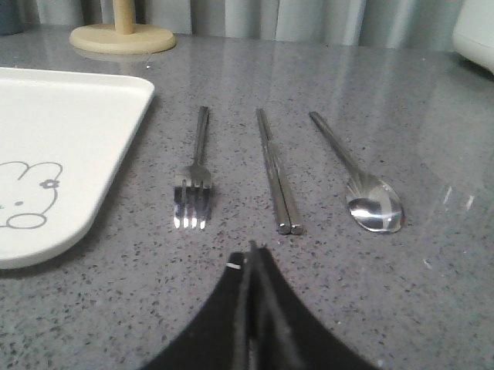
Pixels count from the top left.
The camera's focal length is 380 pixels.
Query: Say how far the tool tip is from the chopsticks seen at (277,173).
Result: 16.3 cm
Query: Which way should I jog the tool to line it up with the spoon seen at (363,181), left or right?
Result: Right
Query: Quick one: lateral offset from the jaws to the fork seen at (194,179)?
Result: Left 3.6 cm
